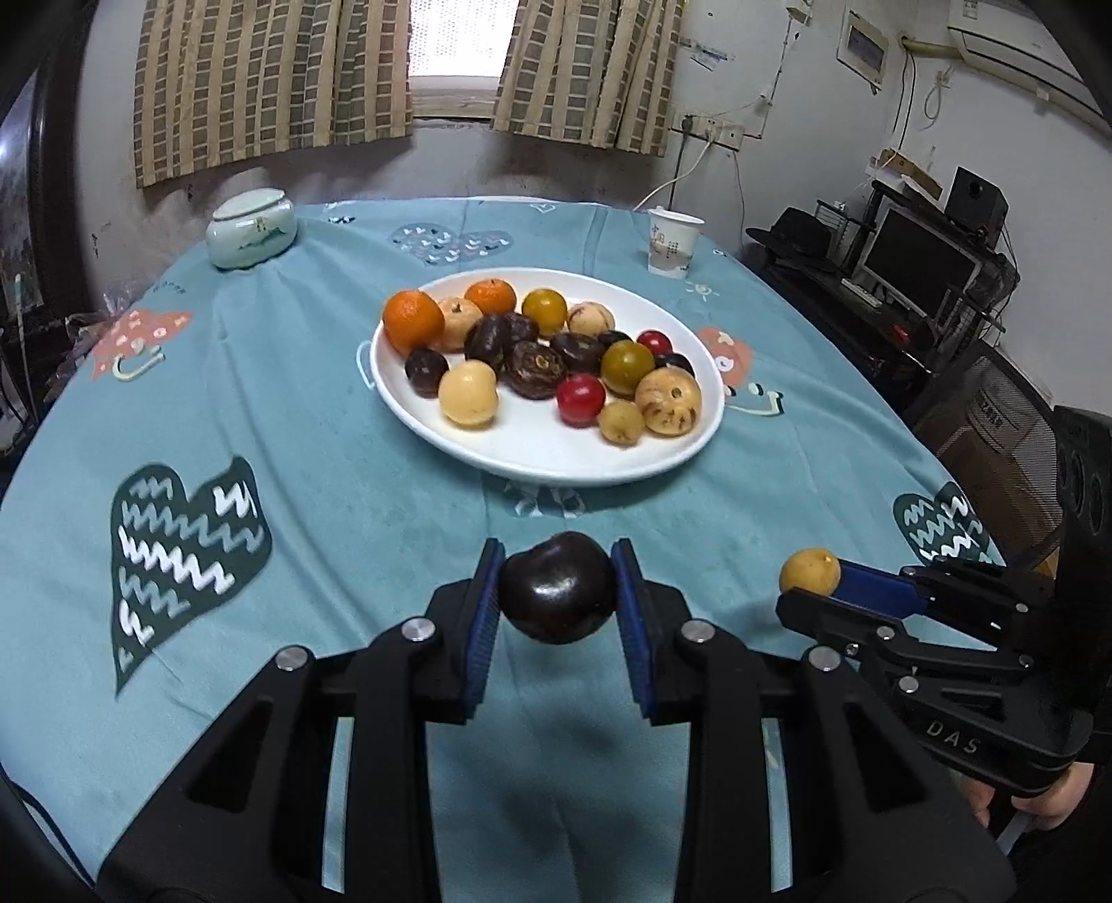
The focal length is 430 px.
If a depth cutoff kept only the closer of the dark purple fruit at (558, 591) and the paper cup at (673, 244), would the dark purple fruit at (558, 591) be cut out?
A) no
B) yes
A
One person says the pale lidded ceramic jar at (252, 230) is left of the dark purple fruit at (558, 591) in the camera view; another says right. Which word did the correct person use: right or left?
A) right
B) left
B
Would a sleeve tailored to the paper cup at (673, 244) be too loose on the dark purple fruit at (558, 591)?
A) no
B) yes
B
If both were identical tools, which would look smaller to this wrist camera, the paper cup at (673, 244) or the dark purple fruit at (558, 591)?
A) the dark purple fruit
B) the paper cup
B
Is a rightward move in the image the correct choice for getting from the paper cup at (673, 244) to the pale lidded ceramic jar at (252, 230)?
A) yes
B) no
B
